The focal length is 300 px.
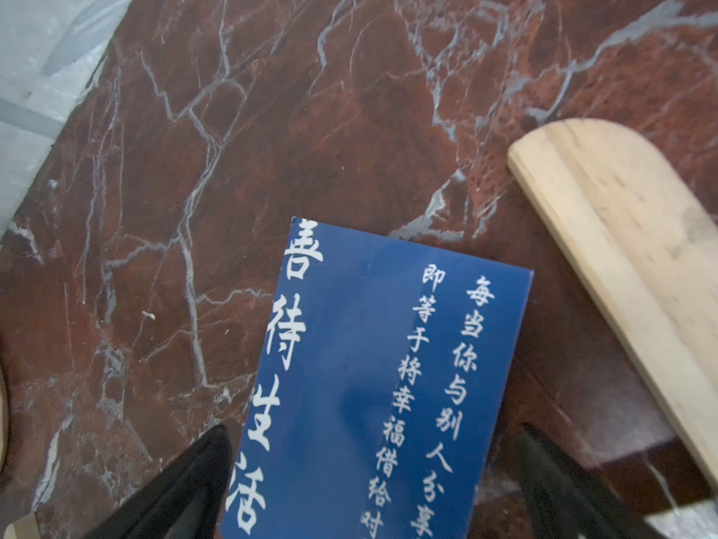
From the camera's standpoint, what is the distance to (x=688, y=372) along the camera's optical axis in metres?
0.072

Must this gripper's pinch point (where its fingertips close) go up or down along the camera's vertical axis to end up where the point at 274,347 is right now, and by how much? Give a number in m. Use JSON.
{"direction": "up", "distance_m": 0.021}

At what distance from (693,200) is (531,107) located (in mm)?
51

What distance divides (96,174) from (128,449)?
0.554 feet

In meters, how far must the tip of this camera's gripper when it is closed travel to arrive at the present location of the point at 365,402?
0.010

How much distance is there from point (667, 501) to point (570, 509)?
0.044m

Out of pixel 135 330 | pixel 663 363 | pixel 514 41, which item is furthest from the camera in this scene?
pixel 135 330

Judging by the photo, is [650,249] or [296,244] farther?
[296,244]

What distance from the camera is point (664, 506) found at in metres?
0.083

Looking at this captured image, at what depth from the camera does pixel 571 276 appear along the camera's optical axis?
93 millimetres

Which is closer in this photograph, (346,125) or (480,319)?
(480,319)

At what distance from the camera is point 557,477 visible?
0.234 feet

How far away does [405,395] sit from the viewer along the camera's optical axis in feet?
0.306

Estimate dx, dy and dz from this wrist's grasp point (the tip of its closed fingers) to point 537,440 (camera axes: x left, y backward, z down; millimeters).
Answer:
(-45, 14, -6)

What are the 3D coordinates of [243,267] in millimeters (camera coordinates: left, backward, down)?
(57, -153, -1)

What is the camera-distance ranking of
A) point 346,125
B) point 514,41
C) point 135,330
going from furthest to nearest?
point 135,330 > point 346,125 > point 514,41

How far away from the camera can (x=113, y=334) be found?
20.2cm

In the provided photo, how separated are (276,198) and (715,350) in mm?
155

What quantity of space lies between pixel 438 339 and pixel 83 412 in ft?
0.847

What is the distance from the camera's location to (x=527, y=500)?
0.086m

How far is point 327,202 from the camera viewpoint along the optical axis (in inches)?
5.19

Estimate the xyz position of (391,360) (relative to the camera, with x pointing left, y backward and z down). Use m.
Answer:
(-0.011, -0.097, 0.028)

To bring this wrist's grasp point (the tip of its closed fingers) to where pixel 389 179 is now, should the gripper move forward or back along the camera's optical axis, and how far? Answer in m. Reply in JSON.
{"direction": "forward", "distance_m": 0.024}

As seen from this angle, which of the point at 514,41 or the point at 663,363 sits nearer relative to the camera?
the point at 663,363

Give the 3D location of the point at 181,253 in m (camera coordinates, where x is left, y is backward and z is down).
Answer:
(0.099, -0.173, -0.009)

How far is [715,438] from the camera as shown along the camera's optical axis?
0.070 m

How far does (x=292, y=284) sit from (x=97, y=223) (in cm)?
17.4
